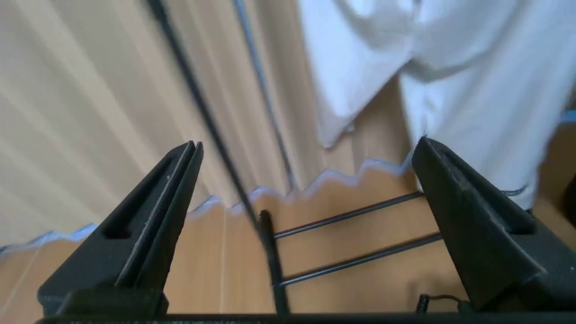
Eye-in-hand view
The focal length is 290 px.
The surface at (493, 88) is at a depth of forty-six centimetres.
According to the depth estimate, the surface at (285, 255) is ninety-two centimetres from the camera.
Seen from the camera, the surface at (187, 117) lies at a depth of eighty-one centimetres.
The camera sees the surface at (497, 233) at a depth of ten centimetres.
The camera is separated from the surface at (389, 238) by eighty-eight centimetres.
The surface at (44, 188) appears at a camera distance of ninety-seven centimetres.
